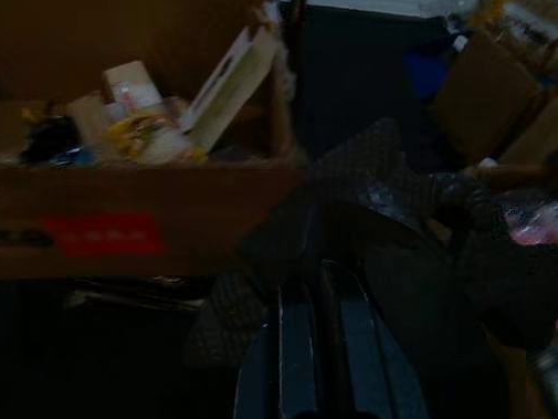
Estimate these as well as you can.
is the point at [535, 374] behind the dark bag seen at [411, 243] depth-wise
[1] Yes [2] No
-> 1
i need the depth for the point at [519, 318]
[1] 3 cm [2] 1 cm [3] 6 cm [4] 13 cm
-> 4
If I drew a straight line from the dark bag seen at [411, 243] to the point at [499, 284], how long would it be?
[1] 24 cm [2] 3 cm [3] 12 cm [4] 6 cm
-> 2
